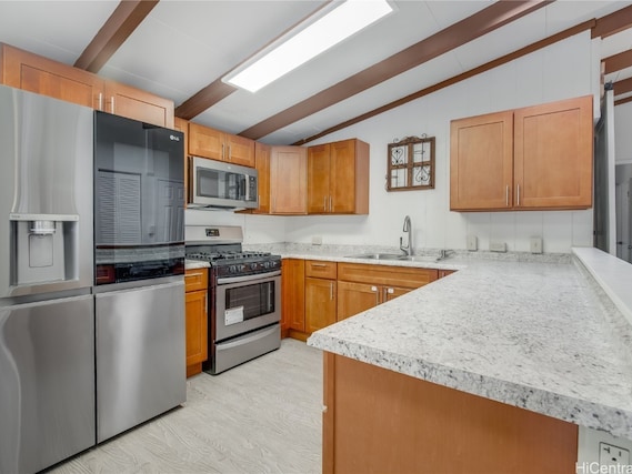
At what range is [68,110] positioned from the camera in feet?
5.44

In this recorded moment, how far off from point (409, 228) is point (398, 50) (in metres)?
1.62

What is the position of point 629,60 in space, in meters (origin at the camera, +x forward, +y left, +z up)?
(2.87, -2.69, 1.52)

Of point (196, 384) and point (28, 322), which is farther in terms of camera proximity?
point (196, 384)

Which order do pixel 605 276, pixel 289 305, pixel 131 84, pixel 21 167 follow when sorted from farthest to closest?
pixel 289 305
pixel 131 84
pixel 21 167
pixel 605 276

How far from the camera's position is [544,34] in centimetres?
272

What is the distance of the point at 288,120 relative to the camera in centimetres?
341

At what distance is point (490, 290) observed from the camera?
141 cm

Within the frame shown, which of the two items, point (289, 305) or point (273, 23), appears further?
point (289, 305)

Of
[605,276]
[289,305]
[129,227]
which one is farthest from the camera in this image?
[289,305]

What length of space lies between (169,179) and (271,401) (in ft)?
5.42

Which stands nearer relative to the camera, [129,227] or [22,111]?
[22,111]

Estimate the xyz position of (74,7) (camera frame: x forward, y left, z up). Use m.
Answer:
(1.78, 1.32, 1.26)

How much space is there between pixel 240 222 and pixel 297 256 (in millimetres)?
783

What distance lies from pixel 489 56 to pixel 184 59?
8.35 feet

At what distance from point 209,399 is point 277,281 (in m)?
1.24

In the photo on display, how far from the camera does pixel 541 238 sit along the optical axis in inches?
110

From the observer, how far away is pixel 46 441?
159 cm

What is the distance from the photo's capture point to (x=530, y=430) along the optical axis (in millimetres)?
603

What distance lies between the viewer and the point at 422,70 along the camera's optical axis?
9.87 feet

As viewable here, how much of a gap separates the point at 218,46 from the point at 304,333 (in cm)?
272

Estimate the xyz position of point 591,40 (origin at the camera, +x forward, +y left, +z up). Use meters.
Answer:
(2.62, -2.16, 1.55)

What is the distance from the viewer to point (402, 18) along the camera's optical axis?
2.30 metres
